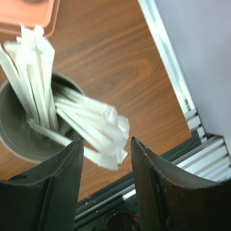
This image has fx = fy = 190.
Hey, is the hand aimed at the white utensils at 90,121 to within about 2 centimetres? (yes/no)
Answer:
no
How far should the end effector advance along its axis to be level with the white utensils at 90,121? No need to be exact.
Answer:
5 centimetres
